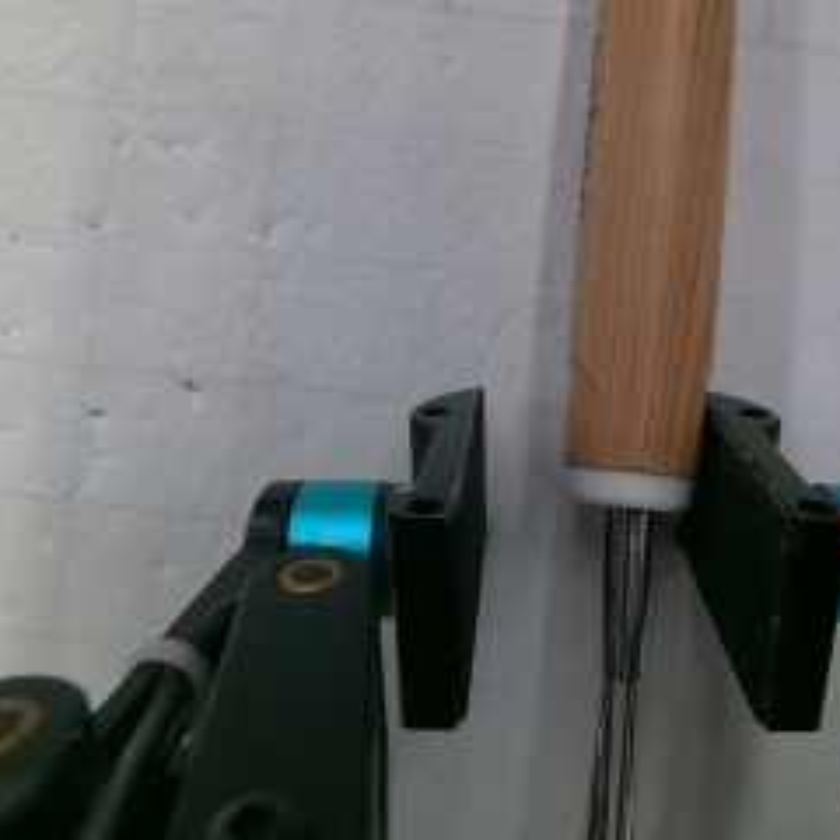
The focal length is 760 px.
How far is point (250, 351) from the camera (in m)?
0.111
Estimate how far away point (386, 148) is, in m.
0.113
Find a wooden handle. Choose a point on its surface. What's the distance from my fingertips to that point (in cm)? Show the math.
Where the fingertips would meet: pixel (583, 463), depth: about 11.2 cm
Wooden handle: pixel (666, 40), depth: about 8.5 cm
Ahead = object depth - fingertip depth = 8.5 - 11.2 = -2.7 cm
Right of the fingertips: about 0.7 cm
Down from the fingertips: about -4.9 cm
Straight-line distance = sqrt(ahead^2 + right^2 + down^2) = sqrt((-2.7)^2 + 0.7^2 + (-4.9)^2) = 5.6 cm
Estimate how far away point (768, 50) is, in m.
0.114
